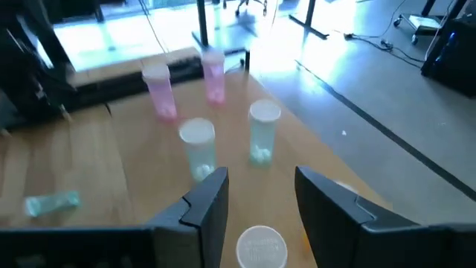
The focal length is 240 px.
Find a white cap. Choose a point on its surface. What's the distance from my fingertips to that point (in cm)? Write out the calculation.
Where the fingertips would meet: pixel (266, 175), depth: about 10.9 cm
White cap: pixel (262, 246), depth: about 12.3 cm
Ahead = object depth - fingertip depth = 12.3 - 10.9 = 1.4 cm
Right of the fingertips: about -0.1 cm
Down from the fingertips: about 3.9 cm
Distance = sqrt(ahead^2 + right^2 + down^2) = sqrt(1.4^2 + (-0.1)^2 + 3.9^2) = 4.1 cm
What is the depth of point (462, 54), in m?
1.923
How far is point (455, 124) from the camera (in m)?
1.743
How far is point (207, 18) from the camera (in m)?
3.127
